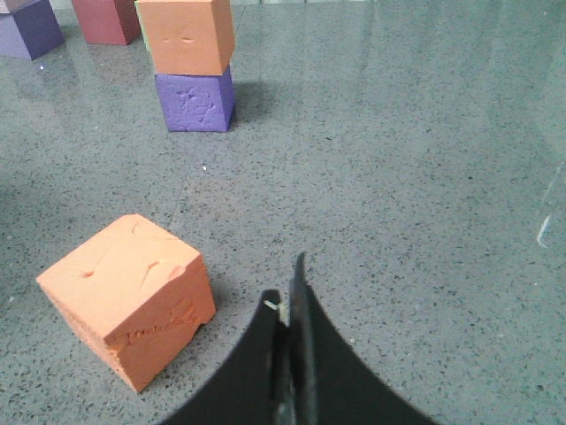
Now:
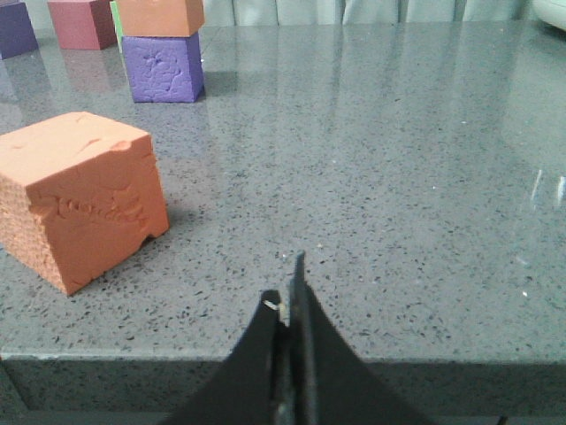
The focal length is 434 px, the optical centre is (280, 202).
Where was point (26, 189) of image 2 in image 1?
[104, 339]
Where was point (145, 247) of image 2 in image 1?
[197, 336]
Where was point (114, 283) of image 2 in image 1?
[175, 380]
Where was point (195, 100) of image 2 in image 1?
[227, 129]
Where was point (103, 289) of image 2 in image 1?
[166, 387]
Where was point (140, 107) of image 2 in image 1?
[175, 139]
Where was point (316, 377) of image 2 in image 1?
on the gripper
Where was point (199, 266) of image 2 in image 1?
hidden
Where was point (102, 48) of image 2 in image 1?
[128, 43]
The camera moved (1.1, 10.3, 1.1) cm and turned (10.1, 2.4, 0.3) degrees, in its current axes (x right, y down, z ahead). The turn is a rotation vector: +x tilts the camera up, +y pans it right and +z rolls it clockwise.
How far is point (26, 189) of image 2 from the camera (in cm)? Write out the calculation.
In image 1: (104, 339)
Lens distortion: small
Corrected for the turn = (104, 339) rotated by (-10.1, -2.4, -0.3) degrees = (69, 434)
Parallax in y = 434 − 189 = 245 px
Pixels from centre = 434 − 202 = 232 px
Depth = (focal length × move down − pixels from centre × move ahead) / parallax = (434 × 10.3 − 232 × 1.1) / 245 = (4470.2 − 255.2) / 245 = 4215 / 245 = 17.2 cm
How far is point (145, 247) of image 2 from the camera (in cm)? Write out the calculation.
In image 1: (197, 336)
Lens distortion: small
Corrected for the turn = (197, 336) rotated by (-10.1, -2.4, -0.3) degrees = (172, 428)
Parallax in y = 428 − 247 = 181 px
Pixels from centre = 428 − 202 = 226 px
Depth = (focal length × move down − pixels from centre × move ahead) / parallax = (434 × 10.3 − 226 × 1.1) / 181 = (4470.2 − 248.6) / 181 = 4221.6 / 181 = 23.3 cm
